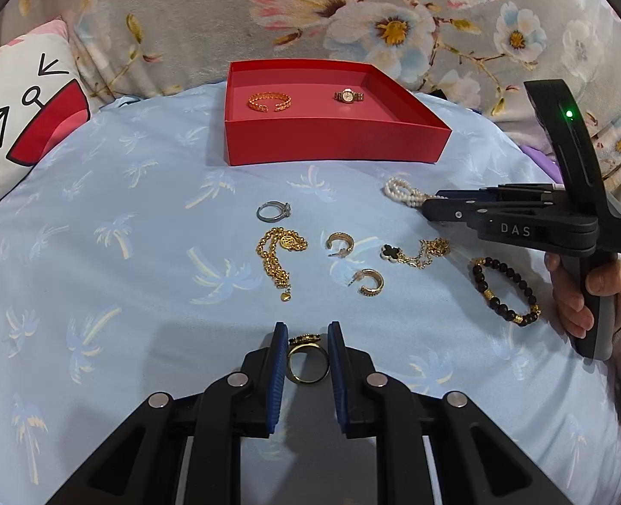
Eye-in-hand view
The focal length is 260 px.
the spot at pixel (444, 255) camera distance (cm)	18.3
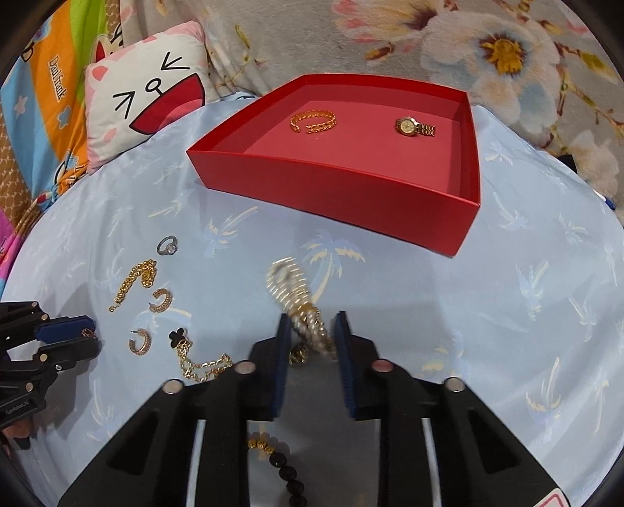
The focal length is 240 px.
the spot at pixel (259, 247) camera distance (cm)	16.8
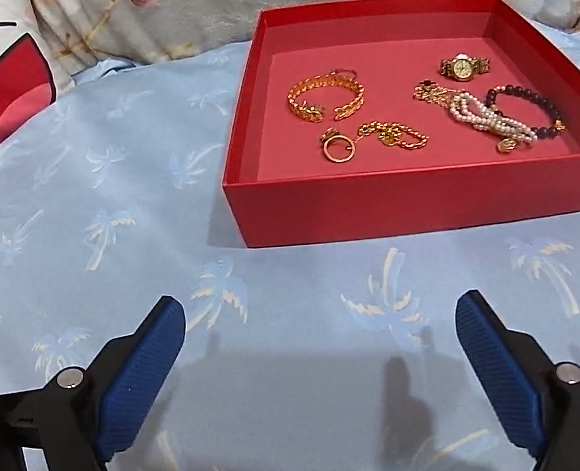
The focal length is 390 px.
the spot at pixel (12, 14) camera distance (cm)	32.4
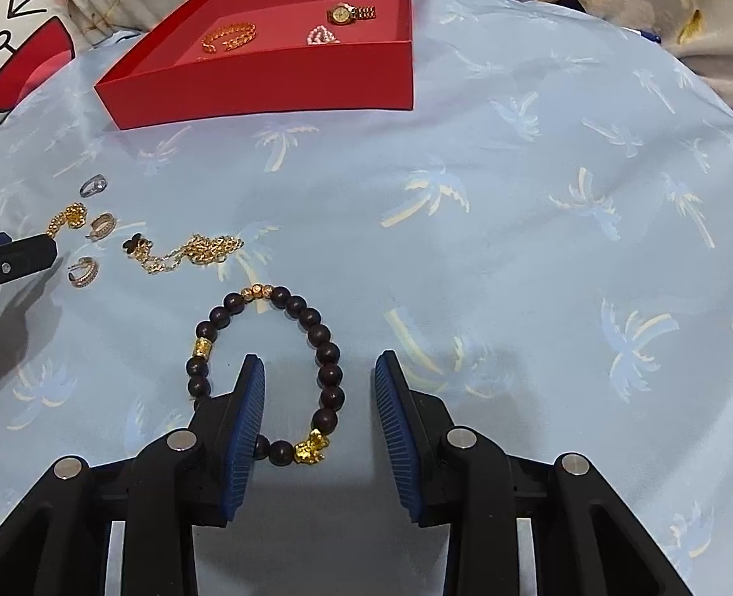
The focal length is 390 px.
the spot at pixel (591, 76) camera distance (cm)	24.3
